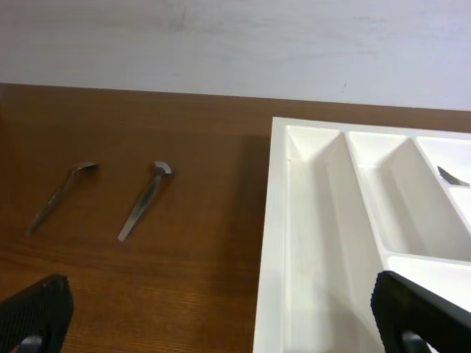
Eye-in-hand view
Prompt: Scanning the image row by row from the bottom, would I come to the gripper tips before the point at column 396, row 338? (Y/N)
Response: N.

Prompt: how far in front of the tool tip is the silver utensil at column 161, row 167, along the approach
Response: Ignoring sideways offset, the silver utensil at column 161, row 167 is ahead of the fingertips along the gripper's axis by 12.1 inches.

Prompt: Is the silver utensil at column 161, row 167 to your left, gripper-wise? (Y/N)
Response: Y

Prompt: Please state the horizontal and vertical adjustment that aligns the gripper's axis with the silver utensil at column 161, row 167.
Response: The in-plane displacement from the gripper axis to the silver utensil at column 161, row 167 amounts to 3.3 inches to the left and 3.9 inches down.

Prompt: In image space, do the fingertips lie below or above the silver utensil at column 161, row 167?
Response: In the camera image, the fingertips are below the silver utensil at column 161, row 167.

